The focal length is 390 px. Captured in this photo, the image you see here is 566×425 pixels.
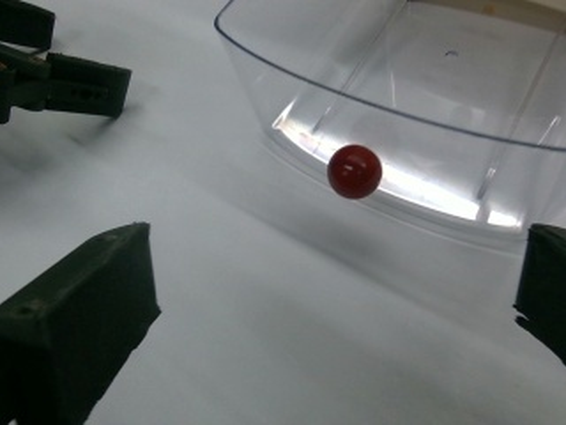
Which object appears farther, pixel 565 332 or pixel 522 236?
pixel 522 236

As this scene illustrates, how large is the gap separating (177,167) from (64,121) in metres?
0.077

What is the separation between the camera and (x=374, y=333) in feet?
0.411

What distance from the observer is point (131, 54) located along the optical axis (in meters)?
0.231

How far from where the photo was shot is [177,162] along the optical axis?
0.180 meters

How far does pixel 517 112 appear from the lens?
0.547 ft

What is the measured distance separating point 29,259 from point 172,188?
0.064 m

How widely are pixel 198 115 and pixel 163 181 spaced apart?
0.135ft

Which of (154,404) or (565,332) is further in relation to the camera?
(154,404)

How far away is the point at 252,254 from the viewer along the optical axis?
14.8 centimetres

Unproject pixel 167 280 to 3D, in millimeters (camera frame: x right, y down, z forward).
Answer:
(-44, 26, 148)

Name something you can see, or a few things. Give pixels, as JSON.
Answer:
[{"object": "clear drawer", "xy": [460, 80]}]

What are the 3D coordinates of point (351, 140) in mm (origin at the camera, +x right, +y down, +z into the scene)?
(31, -32, 171)

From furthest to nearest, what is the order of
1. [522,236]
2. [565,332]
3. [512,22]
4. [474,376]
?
[512,22], [522,236], [474,376], [565,332]

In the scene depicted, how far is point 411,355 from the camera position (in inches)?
4.73

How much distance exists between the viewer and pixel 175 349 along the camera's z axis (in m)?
0.133

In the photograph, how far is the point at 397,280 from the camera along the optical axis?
134 mm

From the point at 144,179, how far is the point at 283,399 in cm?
11.2
